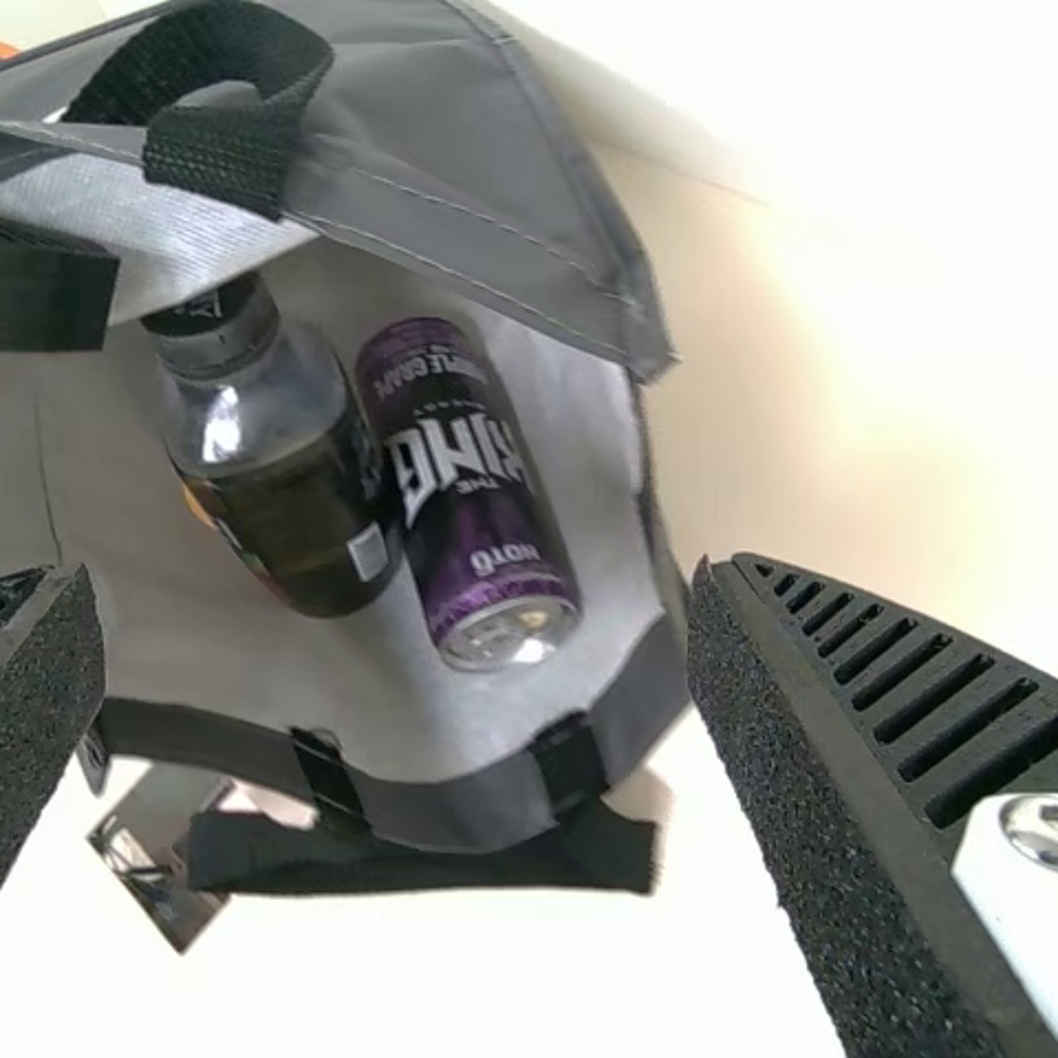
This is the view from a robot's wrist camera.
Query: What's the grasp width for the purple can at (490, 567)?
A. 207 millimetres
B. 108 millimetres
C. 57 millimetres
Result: C
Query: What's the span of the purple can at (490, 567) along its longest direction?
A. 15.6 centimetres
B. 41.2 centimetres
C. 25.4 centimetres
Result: A
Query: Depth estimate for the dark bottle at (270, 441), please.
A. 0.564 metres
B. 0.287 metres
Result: B
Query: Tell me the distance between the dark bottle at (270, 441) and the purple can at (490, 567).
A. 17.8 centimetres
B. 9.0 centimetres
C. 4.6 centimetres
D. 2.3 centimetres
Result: B
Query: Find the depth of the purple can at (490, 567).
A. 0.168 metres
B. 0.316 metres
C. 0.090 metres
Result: B
